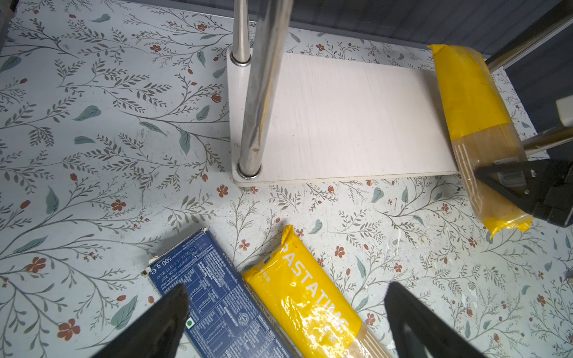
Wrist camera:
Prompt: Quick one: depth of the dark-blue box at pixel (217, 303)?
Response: 0.226 m.

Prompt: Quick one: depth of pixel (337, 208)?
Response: 0.331 m.

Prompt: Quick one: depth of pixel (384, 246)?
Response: 0.332 m.

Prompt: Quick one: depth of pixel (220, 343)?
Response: 0.216 m.

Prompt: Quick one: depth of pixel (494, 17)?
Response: 0.526 m.

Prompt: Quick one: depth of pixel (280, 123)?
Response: 0.278 m.

